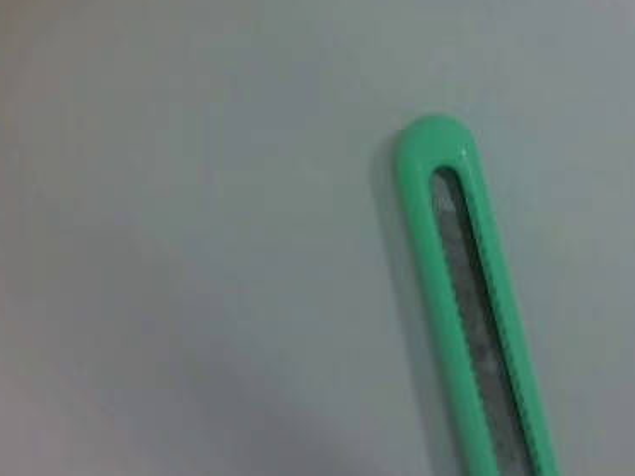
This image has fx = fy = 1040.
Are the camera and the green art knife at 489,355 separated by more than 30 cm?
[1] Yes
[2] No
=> [2]
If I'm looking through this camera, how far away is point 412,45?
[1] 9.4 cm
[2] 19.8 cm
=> [2]
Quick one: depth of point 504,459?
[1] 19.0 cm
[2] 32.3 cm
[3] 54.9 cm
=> [1]
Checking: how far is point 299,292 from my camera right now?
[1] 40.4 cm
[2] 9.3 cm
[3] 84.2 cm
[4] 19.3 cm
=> [4]
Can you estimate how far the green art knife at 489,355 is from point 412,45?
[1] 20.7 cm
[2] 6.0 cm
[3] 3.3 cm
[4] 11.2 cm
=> [2]
